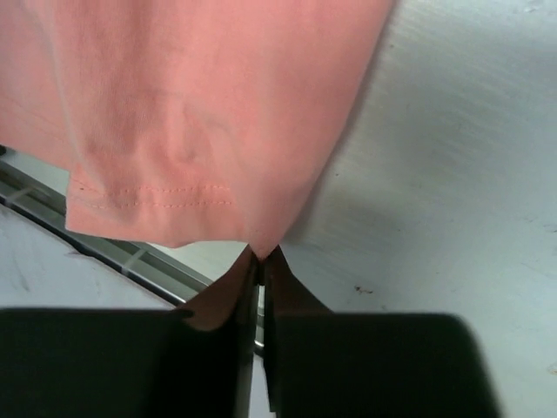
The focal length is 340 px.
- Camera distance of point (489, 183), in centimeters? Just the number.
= 10.5
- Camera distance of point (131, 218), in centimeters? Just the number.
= 13.4
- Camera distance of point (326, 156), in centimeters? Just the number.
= 11.8
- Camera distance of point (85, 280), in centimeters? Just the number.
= 22.4
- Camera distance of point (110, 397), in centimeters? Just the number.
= 2.9
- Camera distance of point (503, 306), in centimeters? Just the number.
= 12.3
